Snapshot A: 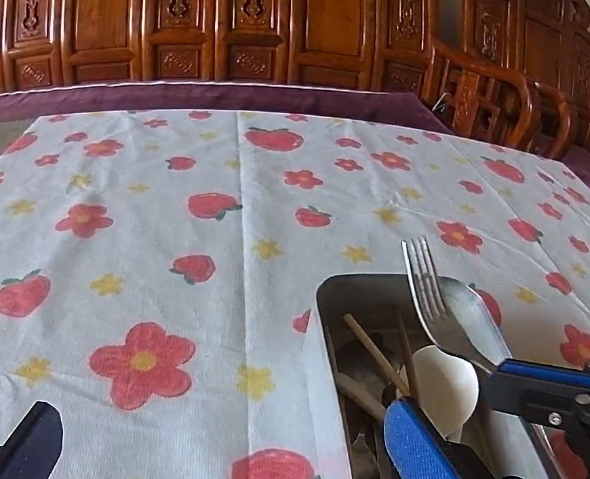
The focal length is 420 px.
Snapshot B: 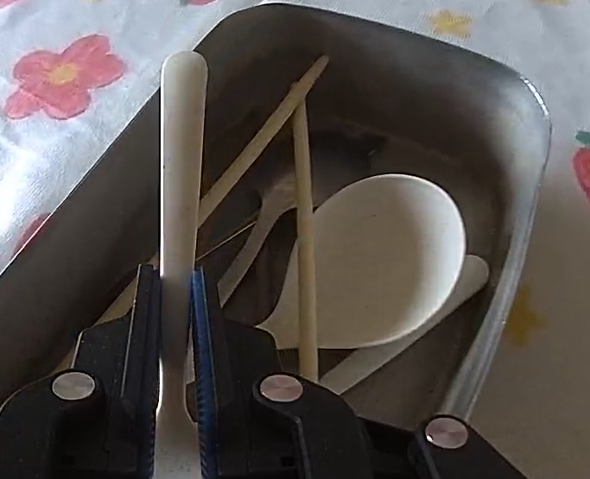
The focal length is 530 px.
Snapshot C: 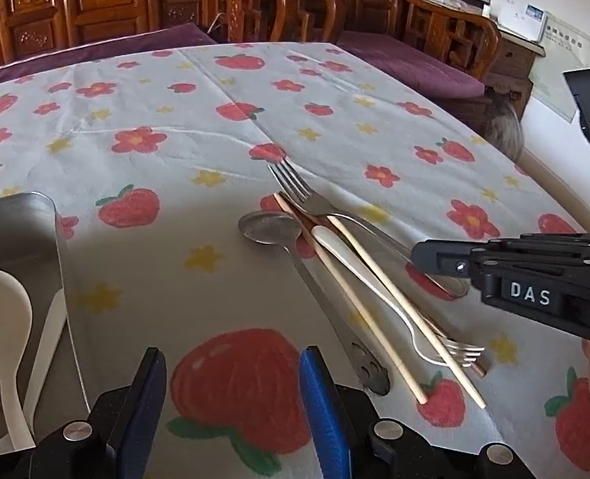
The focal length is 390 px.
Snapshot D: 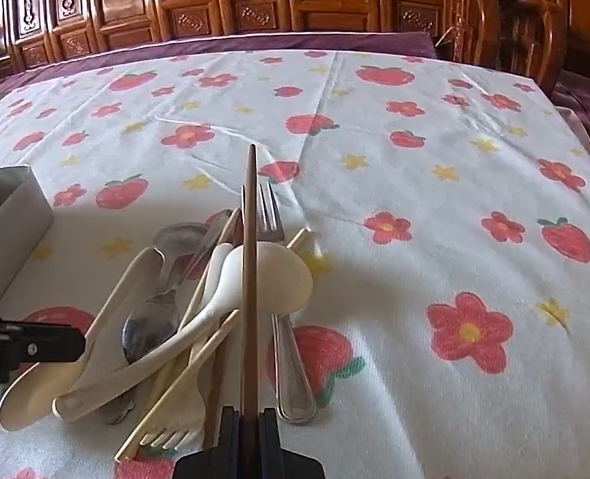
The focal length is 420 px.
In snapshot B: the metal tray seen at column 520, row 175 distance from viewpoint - 17.1 cm
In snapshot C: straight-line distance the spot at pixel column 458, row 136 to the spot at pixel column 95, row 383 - 50.5 cm
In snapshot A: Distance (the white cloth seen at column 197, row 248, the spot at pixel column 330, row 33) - 107.7 cm
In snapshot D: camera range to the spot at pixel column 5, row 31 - 133.6 cm
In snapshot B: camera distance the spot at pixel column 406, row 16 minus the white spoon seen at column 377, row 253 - 9.5 cm
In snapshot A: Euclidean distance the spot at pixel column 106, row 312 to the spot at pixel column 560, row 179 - 77.5 cm
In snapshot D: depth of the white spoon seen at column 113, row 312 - 23.3 cm
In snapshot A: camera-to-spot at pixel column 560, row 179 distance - 67.0 cm
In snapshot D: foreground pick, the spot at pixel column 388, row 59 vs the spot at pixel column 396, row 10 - the spot at pixel column 388, row 59
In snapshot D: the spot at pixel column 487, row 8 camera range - 59.5 cm
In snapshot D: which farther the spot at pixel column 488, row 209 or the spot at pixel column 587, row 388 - the spot at pixel column 488, row 209
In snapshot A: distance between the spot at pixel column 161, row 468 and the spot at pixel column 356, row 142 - 51.0 cm
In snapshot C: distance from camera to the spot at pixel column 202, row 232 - 27.1 cm
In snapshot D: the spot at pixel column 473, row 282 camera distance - 25.9 cm
